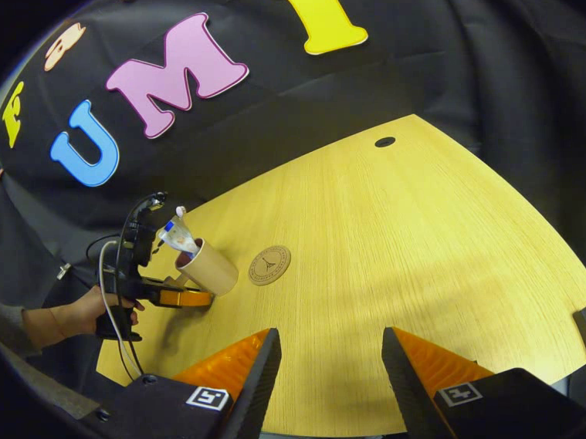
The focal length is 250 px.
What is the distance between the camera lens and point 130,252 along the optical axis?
0.981ft

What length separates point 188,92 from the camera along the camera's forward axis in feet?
1.803

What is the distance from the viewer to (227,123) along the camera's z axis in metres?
0.635

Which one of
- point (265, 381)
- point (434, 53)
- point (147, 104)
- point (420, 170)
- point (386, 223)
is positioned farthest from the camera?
point (147, 104)

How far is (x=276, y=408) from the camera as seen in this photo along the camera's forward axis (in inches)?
7.79

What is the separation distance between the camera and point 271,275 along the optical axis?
1.249ft

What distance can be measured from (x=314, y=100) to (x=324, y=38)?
198 millimetres

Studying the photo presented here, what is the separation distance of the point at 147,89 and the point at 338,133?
0.583 m

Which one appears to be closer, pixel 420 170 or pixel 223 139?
pixel 420 170

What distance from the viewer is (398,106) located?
57.3cm

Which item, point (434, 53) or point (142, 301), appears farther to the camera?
point (142, 301)

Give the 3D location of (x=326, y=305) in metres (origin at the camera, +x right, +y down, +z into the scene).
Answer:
(0.039, 0.119, 0.284)

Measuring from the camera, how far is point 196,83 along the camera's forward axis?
1.745ft

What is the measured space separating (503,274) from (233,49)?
719 millimetres

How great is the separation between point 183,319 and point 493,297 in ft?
1.640

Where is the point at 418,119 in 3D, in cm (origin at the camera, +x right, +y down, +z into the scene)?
(32.3, -30.8, 54.3)

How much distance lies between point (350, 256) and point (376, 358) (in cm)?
16.2

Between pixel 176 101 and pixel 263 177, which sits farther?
pixel 263 177

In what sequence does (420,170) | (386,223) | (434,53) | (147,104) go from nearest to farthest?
1. (386,223)
2. (420,170)
3. (434,53)
4. (147,104)

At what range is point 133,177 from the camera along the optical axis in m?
0.752

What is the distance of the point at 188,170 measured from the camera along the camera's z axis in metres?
0.756

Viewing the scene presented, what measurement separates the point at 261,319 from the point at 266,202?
34.8 cm

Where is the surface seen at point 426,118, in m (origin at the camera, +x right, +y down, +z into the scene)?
(0.365, -0.331, 0.569)
